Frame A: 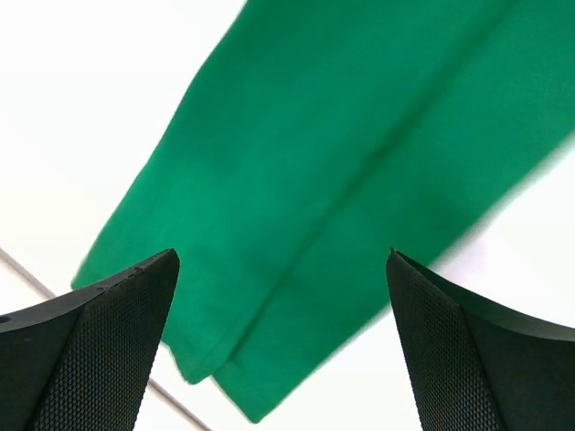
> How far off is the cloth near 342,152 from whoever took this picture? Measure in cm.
19.6
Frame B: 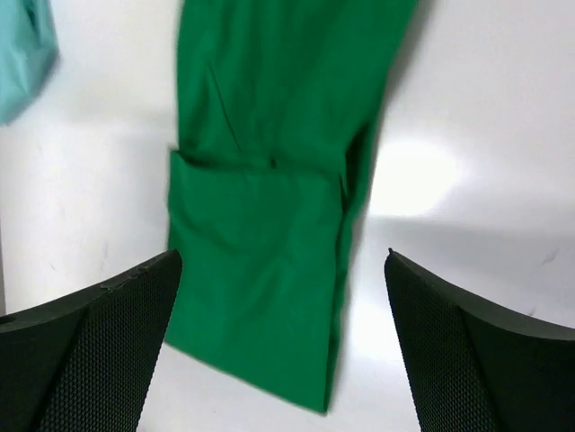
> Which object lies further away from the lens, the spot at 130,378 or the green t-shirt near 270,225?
green t-shirt near 270,225
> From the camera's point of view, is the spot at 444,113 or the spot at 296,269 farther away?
spot at 296,269
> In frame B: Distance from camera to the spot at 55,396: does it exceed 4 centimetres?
Yes.
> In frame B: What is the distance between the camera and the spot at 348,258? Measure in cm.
24.8
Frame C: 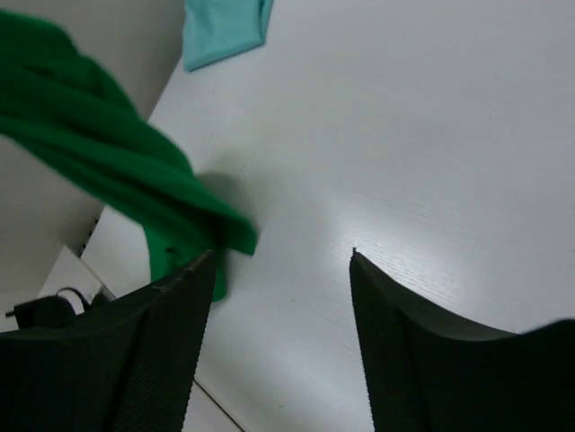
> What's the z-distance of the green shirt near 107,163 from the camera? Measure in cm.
33.7
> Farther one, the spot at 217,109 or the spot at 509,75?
spot at 217,109
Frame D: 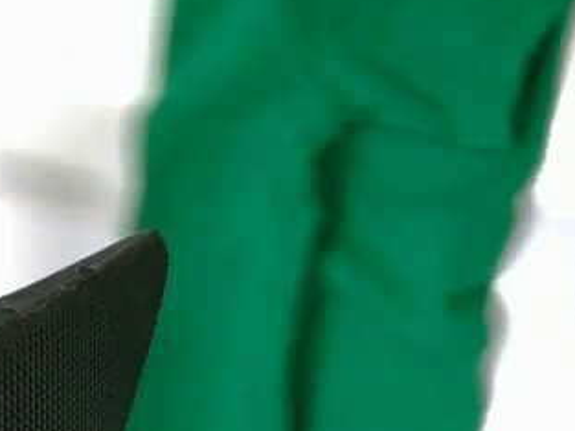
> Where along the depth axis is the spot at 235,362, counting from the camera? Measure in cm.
33.1
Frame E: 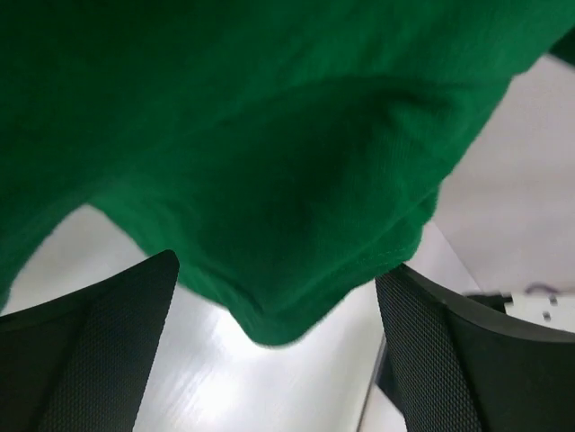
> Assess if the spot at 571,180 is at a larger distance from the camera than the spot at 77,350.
Yes.
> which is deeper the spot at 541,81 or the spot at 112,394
spot at 541,81
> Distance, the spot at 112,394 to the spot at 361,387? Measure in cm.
38.0
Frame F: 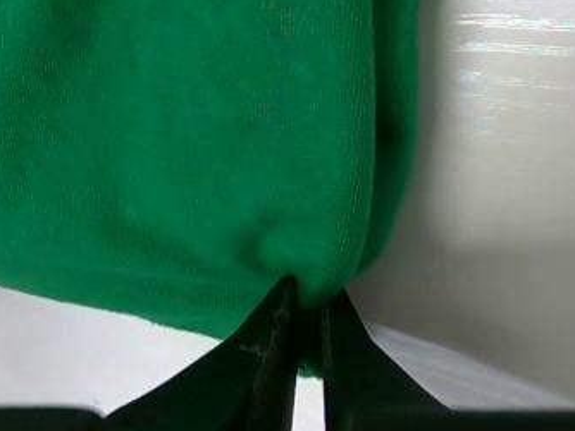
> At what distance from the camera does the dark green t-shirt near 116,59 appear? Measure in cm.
13.7
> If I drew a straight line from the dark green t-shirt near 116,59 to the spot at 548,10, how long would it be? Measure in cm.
8.3
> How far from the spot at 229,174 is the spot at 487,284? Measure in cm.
5.4
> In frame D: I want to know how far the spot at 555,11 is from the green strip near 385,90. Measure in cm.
7.3
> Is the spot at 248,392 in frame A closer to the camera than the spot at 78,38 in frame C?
Yes.
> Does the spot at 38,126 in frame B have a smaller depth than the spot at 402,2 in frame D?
No.
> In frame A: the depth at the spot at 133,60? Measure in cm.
21.1
